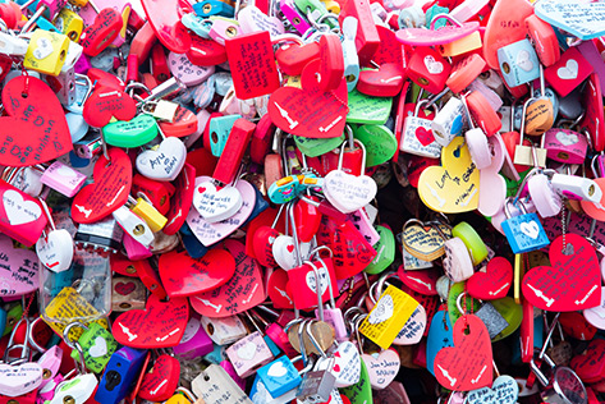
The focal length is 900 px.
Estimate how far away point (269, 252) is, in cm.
91.3
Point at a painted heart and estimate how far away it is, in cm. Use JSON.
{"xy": [310, 110], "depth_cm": 89.4}
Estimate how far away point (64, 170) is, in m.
0.886
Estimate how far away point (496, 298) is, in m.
0.935
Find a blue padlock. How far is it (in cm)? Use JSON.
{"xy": [518, 63], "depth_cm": 91.1}
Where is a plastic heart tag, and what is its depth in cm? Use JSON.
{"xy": [565, 278], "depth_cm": 89.6}
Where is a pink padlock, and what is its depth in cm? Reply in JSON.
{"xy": [63, 179], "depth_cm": 88.0}
